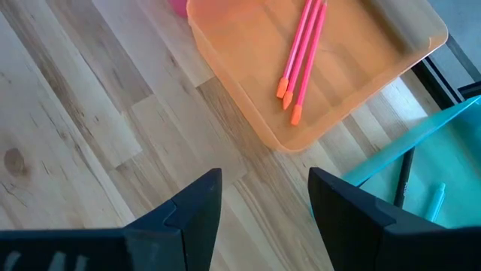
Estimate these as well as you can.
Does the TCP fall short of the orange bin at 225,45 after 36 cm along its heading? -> no
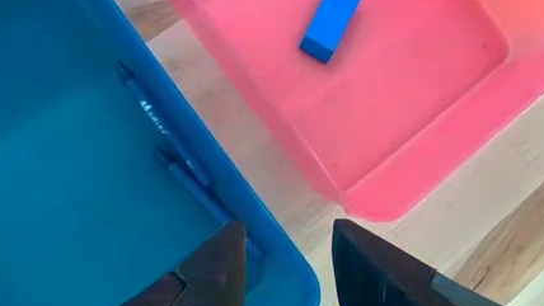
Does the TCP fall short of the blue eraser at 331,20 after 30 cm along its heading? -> no
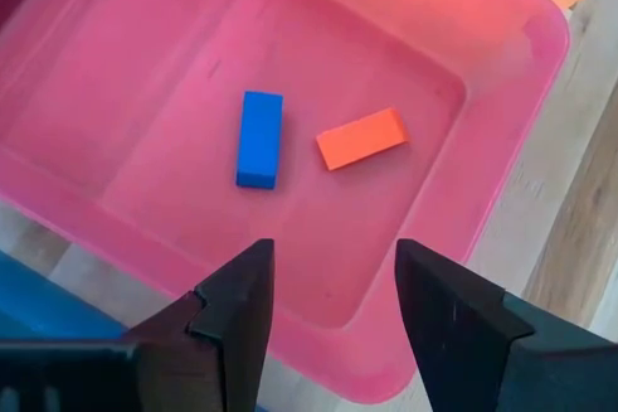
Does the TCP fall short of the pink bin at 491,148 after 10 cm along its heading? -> no
